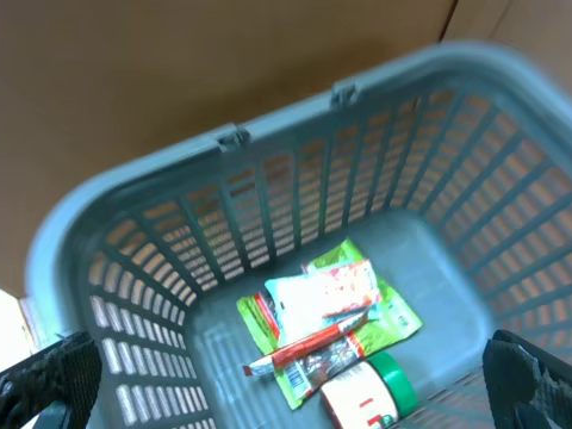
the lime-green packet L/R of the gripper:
right
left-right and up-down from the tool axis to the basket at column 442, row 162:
right by 17.3 cm, then down by 7.1 cm
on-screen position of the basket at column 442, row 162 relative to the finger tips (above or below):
above
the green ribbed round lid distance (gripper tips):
34.9 cm
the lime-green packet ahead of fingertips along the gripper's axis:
28.5 cm
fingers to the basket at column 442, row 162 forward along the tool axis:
36.1 cm
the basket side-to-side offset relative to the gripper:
right by 17.3 cm
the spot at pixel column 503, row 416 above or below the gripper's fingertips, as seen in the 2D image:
below
